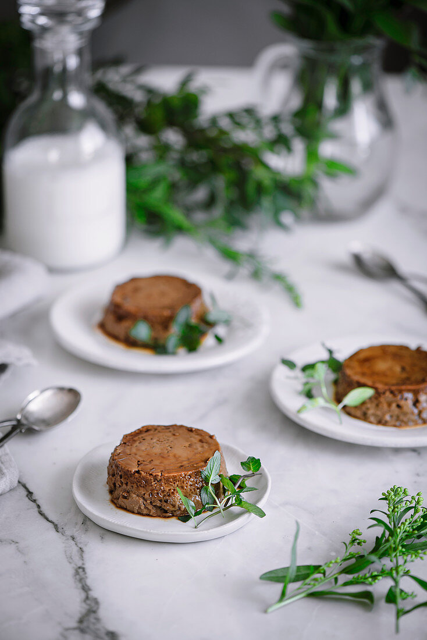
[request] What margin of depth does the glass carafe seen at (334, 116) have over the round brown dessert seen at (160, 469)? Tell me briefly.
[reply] Just about 0.363 m.
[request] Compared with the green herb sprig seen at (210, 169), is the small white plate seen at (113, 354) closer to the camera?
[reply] yep
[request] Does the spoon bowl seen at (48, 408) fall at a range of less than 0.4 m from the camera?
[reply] nope
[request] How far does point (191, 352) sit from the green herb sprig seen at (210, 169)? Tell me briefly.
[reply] 0.275 m or so.
